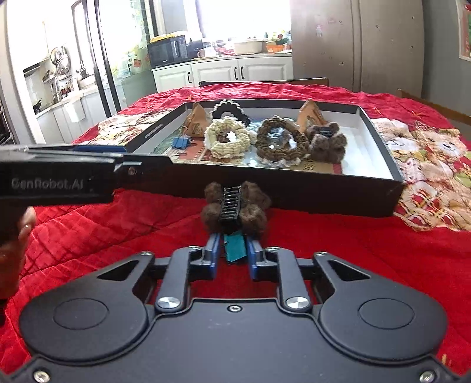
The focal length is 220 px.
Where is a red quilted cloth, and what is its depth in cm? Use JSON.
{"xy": [74, 241], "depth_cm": 18.7}
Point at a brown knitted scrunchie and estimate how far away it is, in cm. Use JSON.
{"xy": [275, 154], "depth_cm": 23.8}
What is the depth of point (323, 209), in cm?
18.2
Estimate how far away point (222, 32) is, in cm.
187.8
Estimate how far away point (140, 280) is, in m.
0.069
